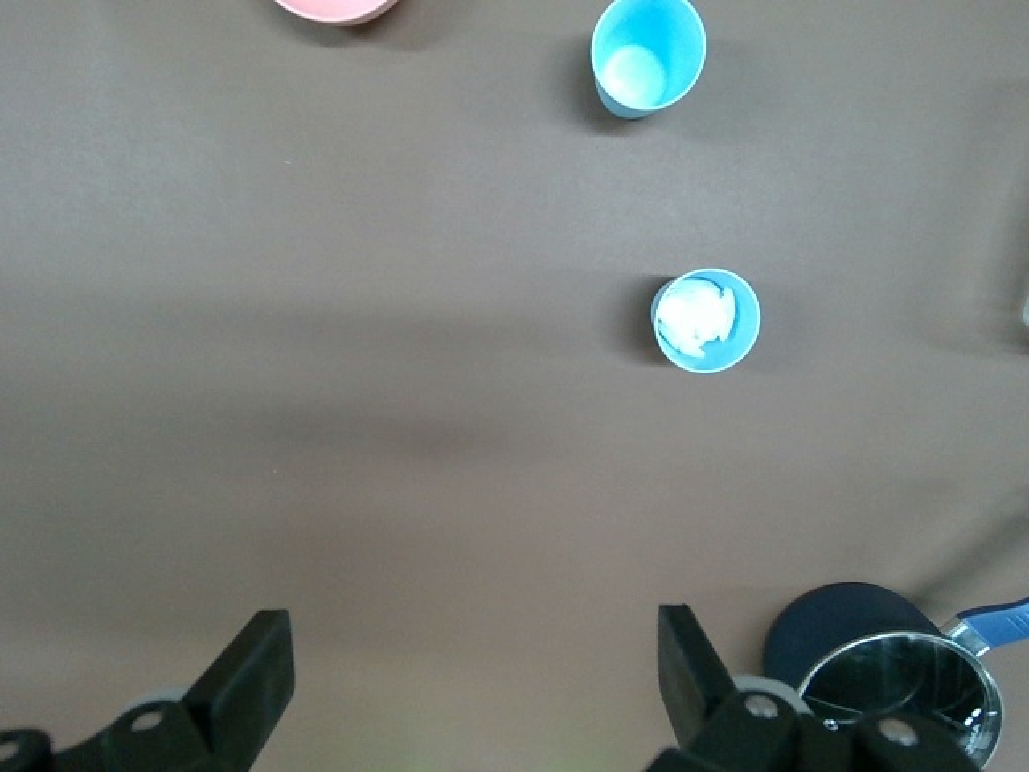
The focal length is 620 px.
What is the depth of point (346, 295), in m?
0.54
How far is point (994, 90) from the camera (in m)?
0.48
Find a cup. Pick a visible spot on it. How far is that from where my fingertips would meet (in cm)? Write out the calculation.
Where the fingertips would meet: at (477, 615), depth: about 16.4 cm
Cup: at (648, 49), depth: about 48.3 cm
Forward = object depth - fingertip depth = 48.3 - 16.4 = 31.9 cm
Right of the fingertips: about 11.2 cm
Down from the fingertips: about -32.5 cm
Straight-line distance = sqrt(forward^2 + right^2 + down^2) = sqrt(31.9^2 + 11.2^2 + (-32.5)^2) = 46.9 cm
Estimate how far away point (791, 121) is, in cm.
49.3
